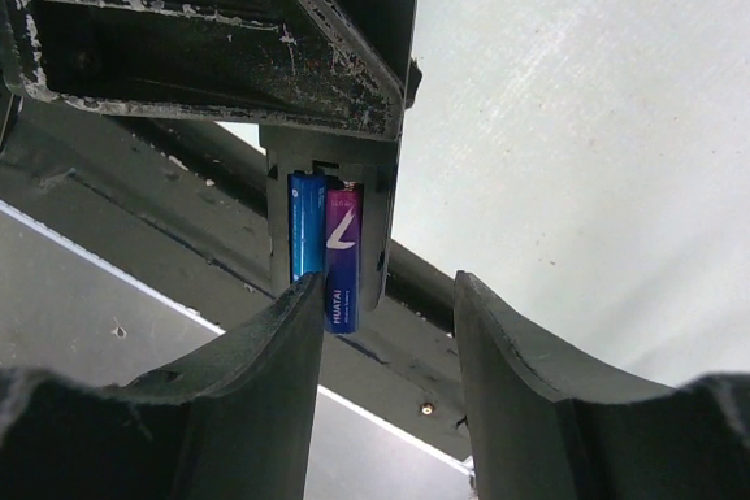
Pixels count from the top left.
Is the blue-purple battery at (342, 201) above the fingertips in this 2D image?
Yes.

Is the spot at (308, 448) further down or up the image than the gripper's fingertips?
Down.

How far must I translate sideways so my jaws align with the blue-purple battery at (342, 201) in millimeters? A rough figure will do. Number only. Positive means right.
-13

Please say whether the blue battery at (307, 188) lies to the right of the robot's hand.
No.

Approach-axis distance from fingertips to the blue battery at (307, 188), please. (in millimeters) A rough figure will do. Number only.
16

